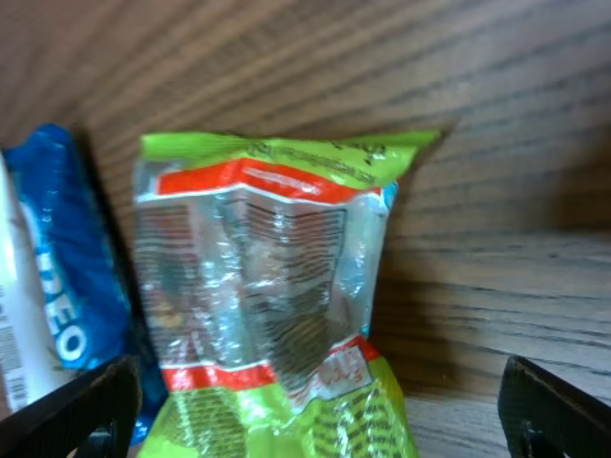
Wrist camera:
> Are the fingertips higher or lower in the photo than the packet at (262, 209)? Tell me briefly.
In the photo, the fingertips appear lower than the packet at (262, 209).
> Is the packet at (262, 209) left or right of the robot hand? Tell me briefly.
My answer: left.
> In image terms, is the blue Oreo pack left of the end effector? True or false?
True
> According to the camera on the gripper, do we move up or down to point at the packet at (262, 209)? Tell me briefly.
That's a move up.
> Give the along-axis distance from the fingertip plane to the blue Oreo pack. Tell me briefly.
10.3 cm.
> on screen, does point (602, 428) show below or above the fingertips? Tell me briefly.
Point (602, 428) appears below the fingertips in the 2D image.
